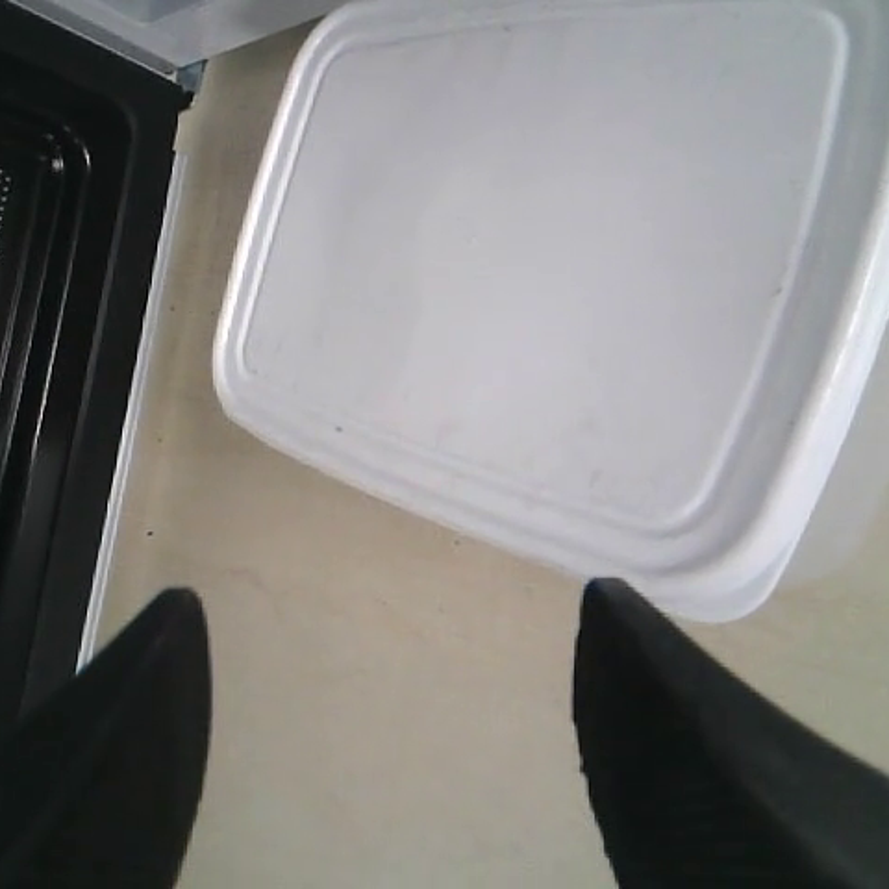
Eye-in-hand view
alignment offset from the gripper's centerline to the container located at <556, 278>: Right by 4 centimetres; up by 3 centimetres
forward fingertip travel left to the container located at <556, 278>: 11 centimetres
